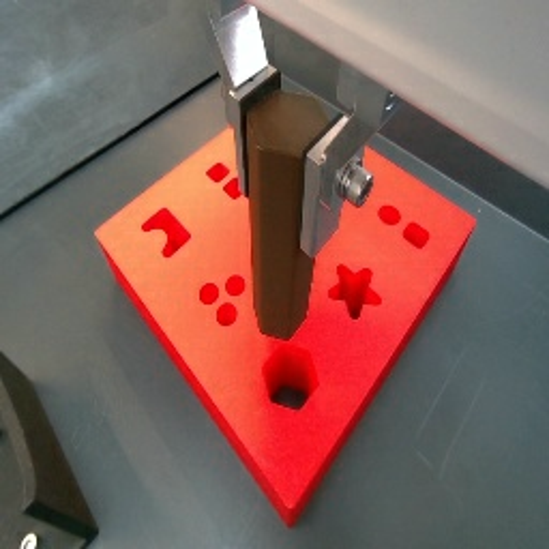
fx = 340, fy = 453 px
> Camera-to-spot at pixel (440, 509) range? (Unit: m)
0.221 m
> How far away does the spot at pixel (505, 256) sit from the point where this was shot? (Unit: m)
0.319 m
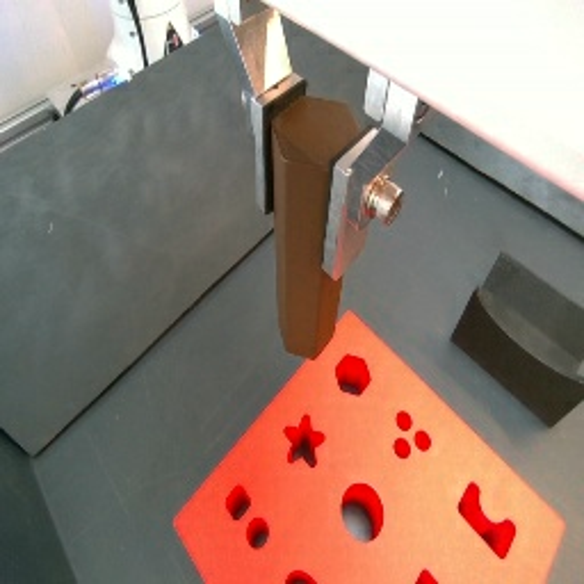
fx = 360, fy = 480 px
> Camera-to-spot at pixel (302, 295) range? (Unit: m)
0.166 m
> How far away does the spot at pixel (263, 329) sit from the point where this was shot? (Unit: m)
0.438 m
